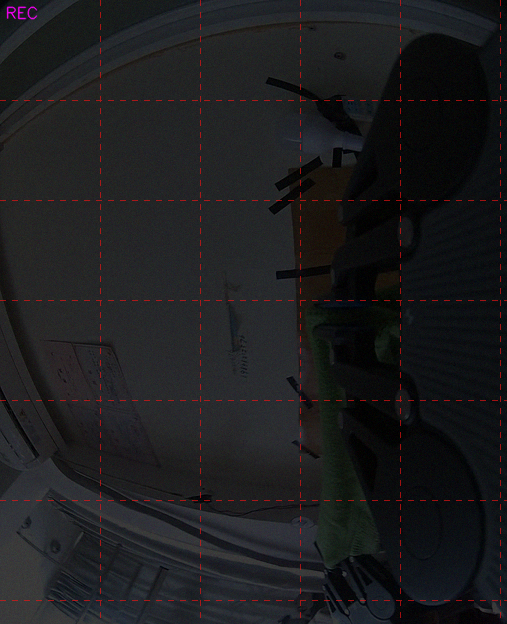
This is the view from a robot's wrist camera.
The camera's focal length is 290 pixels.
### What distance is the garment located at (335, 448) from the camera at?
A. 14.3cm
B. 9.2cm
A.

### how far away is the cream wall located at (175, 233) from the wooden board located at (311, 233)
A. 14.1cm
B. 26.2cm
B.

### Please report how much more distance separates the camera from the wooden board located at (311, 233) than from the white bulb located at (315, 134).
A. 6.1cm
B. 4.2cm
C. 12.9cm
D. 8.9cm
C.

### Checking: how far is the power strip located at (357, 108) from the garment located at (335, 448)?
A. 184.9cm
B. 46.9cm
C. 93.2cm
B.

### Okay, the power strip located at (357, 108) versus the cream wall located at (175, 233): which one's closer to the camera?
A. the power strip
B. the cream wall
A.

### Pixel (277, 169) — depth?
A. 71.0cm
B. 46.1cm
B.

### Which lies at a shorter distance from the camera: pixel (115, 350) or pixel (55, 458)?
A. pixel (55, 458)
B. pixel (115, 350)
B.

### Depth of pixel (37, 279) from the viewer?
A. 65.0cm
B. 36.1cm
A.

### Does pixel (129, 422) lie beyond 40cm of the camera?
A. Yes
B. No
A.

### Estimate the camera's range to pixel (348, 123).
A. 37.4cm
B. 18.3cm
A.

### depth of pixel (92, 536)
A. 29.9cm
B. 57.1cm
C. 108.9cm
C.

